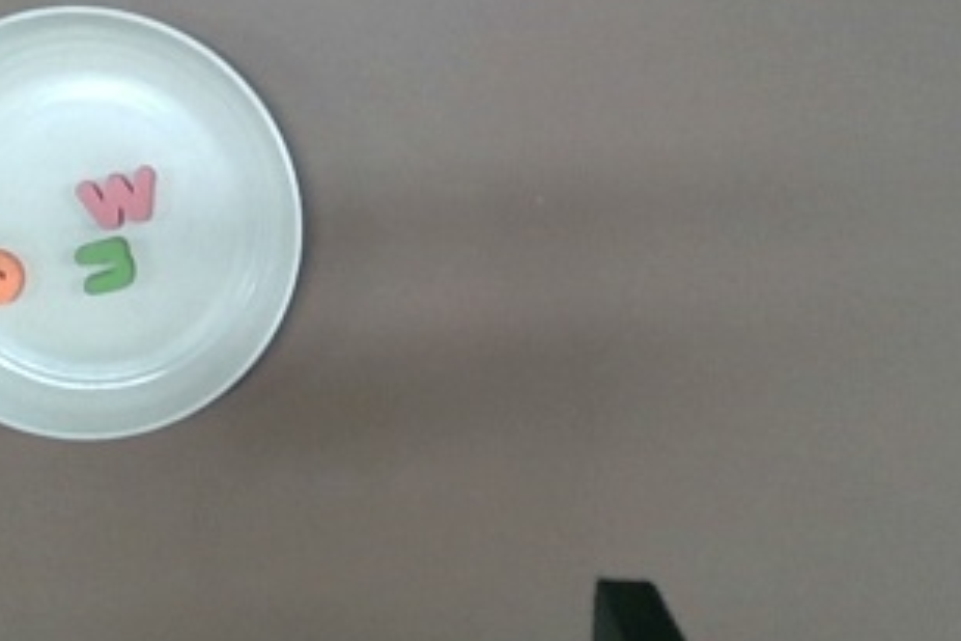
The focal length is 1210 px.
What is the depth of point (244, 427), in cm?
57.5
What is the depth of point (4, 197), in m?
0.557
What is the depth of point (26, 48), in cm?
54.2
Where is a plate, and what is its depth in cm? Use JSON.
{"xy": [82, 188], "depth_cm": 55.3}
